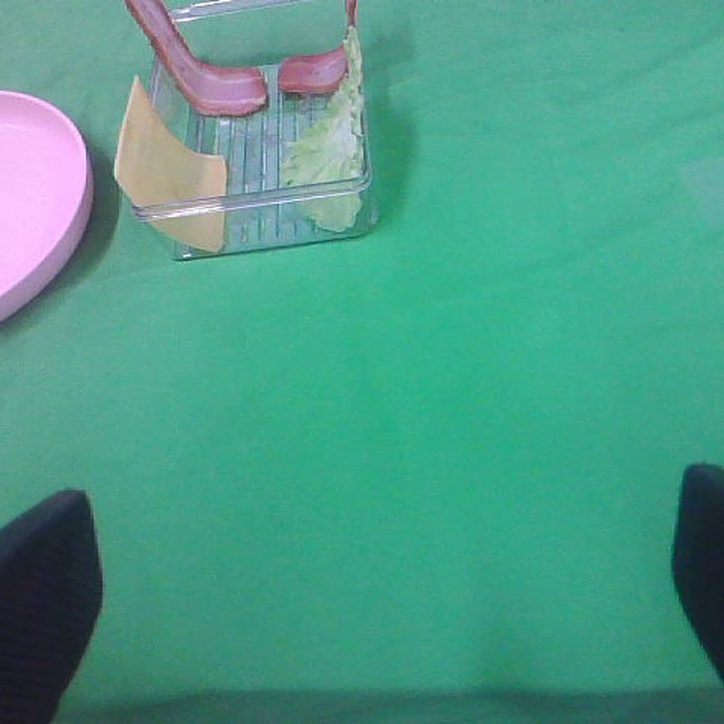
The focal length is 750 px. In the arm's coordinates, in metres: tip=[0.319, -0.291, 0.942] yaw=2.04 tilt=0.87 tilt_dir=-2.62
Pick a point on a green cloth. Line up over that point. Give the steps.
Green cloth: pixel (377, 460)
Where the gripper would land: (393, 666)
Error right in the picture ≈ -0.006 m
Error up in the picture ≈ 0.089 m
Picture right, in the arm's axes = (cos(yaw), sin(yaw)) = (cos(2.04), sin(2.04)) = (-0.452, 0.892)
Picture up, in the arm's axes = (-sin(yaw), cos(yaw)) = (-0.892, -0.452)
Move = error right × picture right + error up × picture up = -0.006 × (-0.452, 0.892) + 0.089 × (-0.892, -0.452) = (-0.077, -0.046) m
Target = tip + move = (0.319, -0.291) + (-0.077, -0.046) = (0.242, -0.337) m
Length of the move = √((-0.077)² + (-0.046)²) = 0.090 m
Lined up already (within 0.02 m)? 0.090 ≥ 0.02, so no
